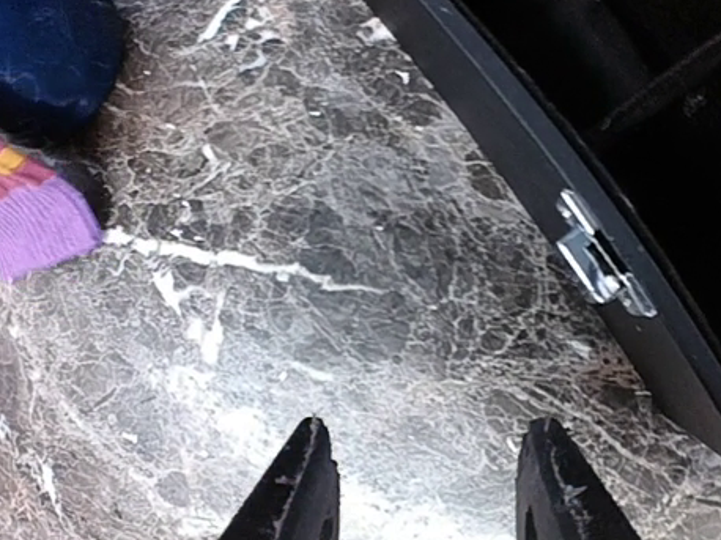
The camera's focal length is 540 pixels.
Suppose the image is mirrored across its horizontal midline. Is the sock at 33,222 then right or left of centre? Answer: Left
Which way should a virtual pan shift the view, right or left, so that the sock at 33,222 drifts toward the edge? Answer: Right
